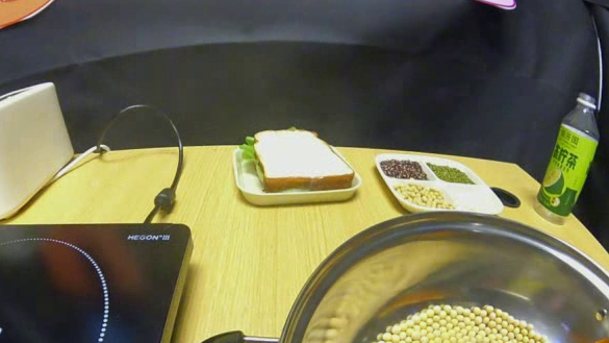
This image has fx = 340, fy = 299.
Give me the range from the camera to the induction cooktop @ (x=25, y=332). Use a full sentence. The induction cooktop @ (x=25, y=332) appears at a camera distance of 11.4 cm.
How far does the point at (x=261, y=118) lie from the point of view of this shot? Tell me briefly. The point at (x=261, y=118) is at a depth of 58.8 cm.
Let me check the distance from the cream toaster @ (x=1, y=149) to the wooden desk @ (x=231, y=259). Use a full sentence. The distance of the cream toaster @ (x=1, y=149) from the wooden desk @ (x=231, y=259) is about 31.9 cm.
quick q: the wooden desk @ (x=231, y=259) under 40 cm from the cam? Yes
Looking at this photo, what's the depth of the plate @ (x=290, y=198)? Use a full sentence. In this image, the depth of the plate @ (x=290, y=198) is roughly 34.0 cm.
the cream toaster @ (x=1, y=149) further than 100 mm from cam Yes
